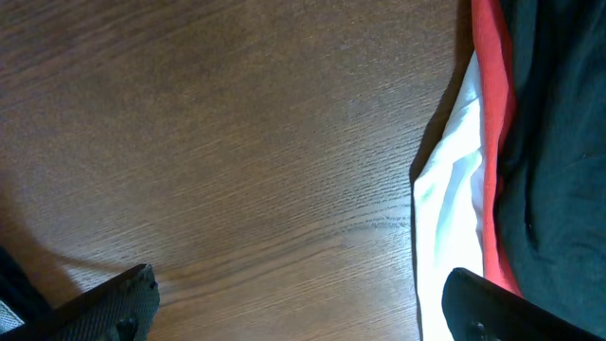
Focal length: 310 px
I'd like to know the vertical offset, gripper frame, from my fingers' line to the red garment located at (490, 34). Give it in cm. Return JSON. Count up as positive. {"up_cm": 6.9}
How far is the white garment located at (449, 184) in front of your fingers, counting only the direction they point, in cm? Return JSON. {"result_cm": 11.8}
Sighting down the gripper, is the white garment located at (449, 184) within 4.9 cm of that line? Return JSON. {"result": false}
How far to go forward till I'm level with the red garment located at (490, 34), in cm? Return JSON. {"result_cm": 11.8}
